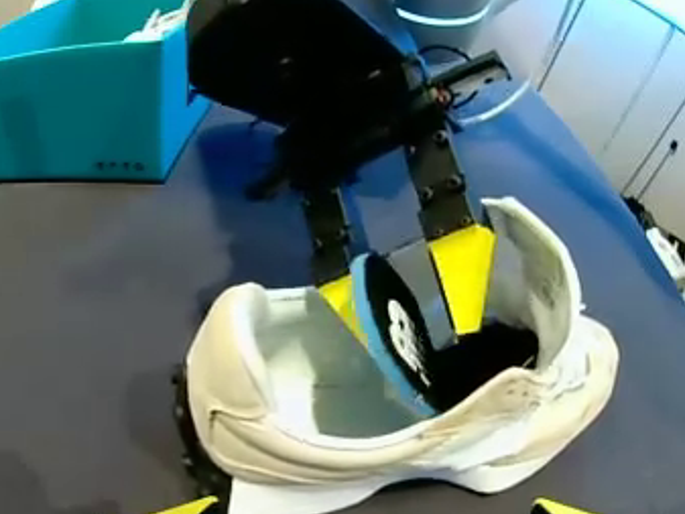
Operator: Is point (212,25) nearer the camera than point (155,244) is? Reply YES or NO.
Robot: YES
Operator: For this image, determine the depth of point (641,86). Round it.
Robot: 1.69 metres
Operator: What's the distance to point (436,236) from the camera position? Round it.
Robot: 0.16 metres
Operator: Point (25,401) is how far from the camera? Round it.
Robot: 0.21 metres
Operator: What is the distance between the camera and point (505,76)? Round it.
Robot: 0.16 metres
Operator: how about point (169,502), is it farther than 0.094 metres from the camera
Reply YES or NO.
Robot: YES
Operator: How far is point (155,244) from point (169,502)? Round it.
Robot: 0.20 metres
